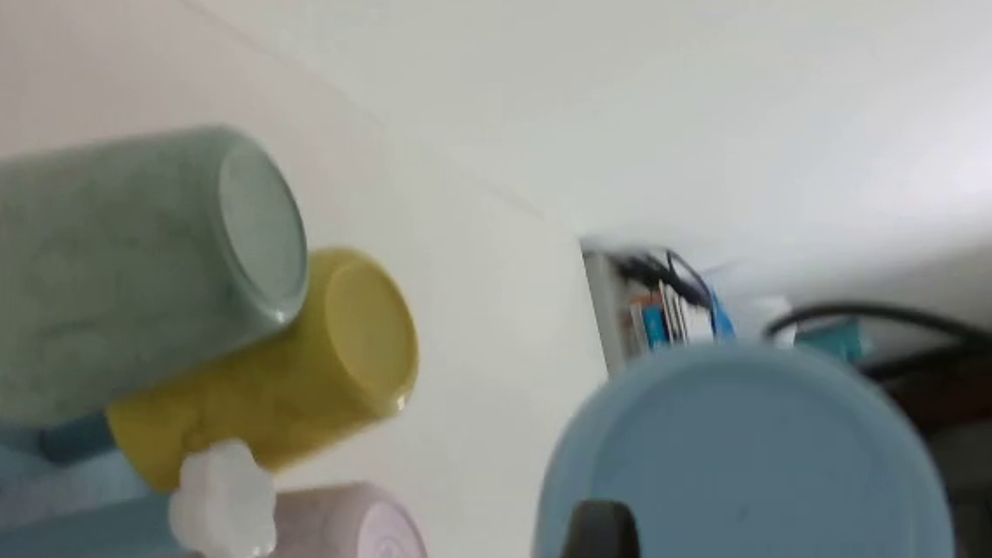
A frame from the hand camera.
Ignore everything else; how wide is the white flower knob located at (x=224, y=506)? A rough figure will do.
3 centimetres
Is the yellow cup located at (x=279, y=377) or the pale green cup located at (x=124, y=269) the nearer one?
The pale green cup
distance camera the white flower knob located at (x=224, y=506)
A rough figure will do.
26 centimetres
